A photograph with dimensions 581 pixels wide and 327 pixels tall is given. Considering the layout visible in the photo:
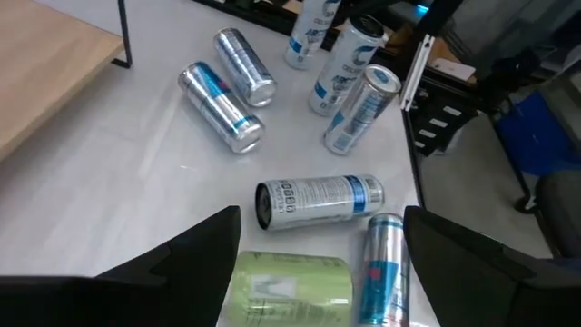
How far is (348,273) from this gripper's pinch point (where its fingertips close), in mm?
204

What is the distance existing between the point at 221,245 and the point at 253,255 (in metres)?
0.20

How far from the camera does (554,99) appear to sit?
7.653 feet

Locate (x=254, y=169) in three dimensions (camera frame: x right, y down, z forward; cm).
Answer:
(-5.3, 0.3, 40.4)

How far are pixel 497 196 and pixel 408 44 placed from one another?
1811 mm

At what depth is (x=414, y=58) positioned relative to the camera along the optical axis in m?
0.62

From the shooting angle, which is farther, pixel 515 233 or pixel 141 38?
pixel 515 233

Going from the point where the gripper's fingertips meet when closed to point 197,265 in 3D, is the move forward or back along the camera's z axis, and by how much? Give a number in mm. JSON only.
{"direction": "back", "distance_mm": 40}

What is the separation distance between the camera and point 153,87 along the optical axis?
427mm

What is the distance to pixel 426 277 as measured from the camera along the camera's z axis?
0.09 metres

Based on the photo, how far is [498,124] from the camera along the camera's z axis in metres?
2.55

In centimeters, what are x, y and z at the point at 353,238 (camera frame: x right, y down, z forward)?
(8.1, 9.6, 39.4)

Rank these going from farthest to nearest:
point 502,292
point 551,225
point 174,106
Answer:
1. point 551,225
2. point 174,106
3. point 502,292

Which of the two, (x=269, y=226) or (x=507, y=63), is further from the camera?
(x=507, y=63)

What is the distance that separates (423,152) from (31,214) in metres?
0.85

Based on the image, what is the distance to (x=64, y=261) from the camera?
273 mm

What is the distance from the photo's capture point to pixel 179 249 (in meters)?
0.07

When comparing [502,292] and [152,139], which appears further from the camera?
[152,139]

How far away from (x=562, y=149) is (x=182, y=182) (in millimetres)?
2712

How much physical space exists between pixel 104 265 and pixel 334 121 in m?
0.34

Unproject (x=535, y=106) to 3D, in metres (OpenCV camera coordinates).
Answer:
(1.945, -0.483, 2.336)

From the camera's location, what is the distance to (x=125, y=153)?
1.164 ft

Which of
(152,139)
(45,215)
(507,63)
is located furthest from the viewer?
(507,63)

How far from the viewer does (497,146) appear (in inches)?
92.16

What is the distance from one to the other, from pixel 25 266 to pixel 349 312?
0.30 meters

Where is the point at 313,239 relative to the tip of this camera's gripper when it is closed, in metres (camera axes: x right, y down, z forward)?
(0.016, 0.073, 0.263)

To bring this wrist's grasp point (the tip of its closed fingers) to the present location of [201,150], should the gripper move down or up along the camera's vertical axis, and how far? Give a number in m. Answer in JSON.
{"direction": "up", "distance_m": 0.041}
